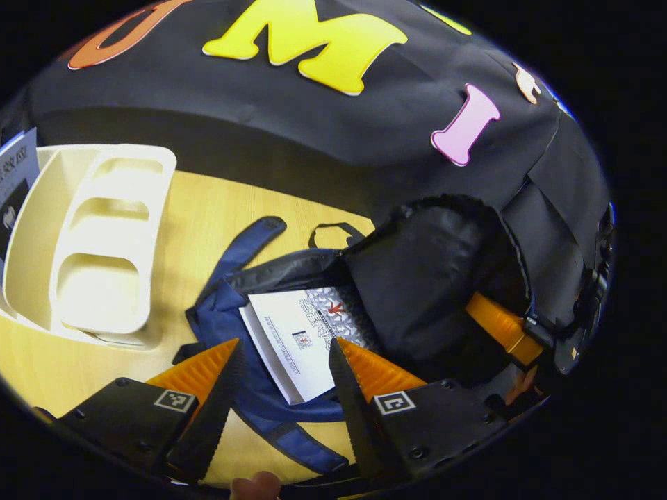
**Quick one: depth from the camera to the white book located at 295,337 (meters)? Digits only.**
0.245

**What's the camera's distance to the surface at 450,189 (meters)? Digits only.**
0.559

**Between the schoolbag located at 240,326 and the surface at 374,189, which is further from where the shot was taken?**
surface at 374,189

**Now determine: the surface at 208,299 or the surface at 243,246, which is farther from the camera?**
surface at 243,246

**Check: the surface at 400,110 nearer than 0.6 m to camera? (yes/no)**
yes

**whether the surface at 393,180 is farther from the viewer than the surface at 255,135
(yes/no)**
yes

